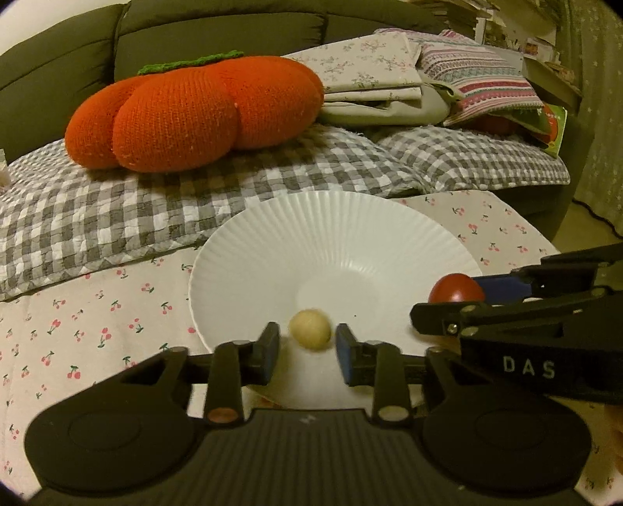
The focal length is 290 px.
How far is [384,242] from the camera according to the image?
0.824 ft

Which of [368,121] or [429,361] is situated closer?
[429,361]

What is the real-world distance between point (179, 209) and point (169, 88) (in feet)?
0.402

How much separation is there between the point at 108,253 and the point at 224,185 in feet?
0.451

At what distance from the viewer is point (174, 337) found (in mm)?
191

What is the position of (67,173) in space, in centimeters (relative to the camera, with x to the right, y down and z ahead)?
(-31.9, -11.8, 27.4)

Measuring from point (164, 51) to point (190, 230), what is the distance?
2.071ft

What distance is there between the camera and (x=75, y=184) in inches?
9.83

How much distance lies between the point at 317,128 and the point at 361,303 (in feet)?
1.027

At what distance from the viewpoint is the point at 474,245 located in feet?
0.935

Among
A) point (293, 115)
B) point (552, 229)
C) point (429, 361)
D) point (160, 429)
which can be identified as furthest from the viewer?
point (552, 229)

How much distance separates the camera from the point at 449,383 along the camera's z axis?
0.070 metres

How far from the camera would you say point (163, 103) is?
213 mm

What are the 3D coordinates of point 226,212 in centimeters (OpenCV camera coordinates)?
(-7.8, -4.7, 27.0)

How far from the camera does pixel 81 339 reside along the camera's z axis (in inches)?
7.04

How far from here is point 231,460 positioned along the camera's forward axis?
0.046m

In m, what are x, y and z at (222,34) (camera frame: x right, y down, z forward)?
(-0.218, -0.582, 0.551)

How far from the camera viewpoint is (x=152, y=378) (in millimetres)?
79

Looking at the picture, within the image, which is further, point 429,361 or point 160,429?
point 429,361

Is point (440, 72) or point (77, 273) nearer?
point (77, 273)

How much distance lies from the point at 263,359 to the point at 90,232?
241 mm

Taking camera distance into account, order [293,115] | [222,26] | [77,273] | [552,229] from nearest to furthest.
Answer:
[77,273], [293,115], [222,26], [552,229]

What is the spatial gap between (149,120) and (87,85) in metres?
0.595
